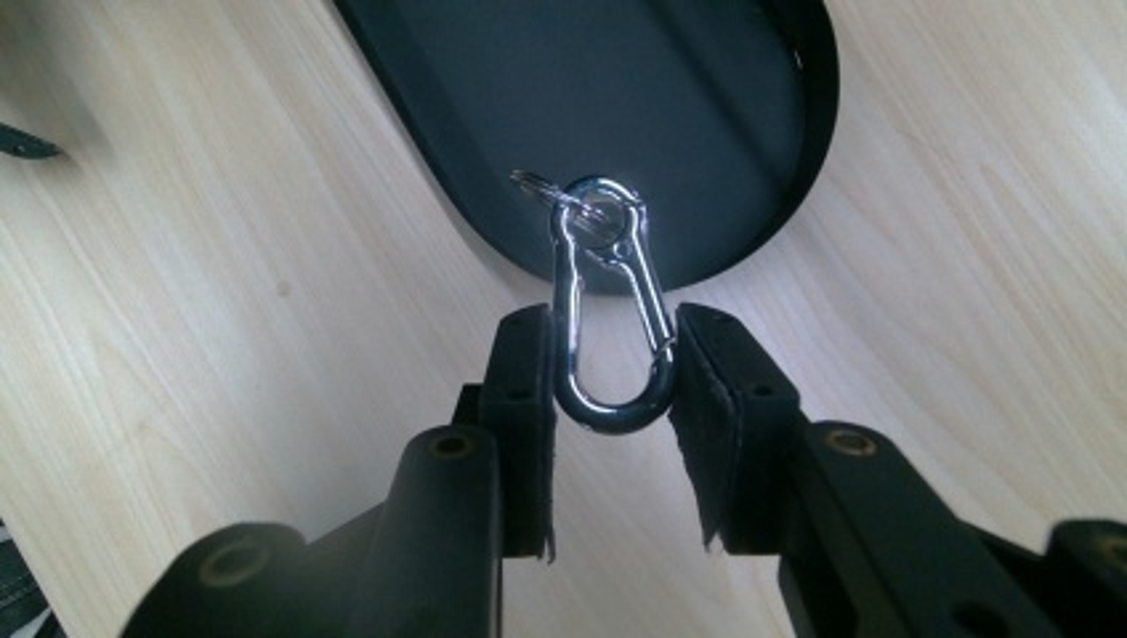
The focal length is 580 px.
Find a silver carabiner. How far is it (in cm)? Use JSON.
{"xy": [596, 235], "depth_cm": 11.4}
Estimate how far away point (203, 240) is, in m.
0.241
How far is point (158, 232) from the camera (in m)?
0.241
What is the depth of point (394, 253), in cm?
23.8
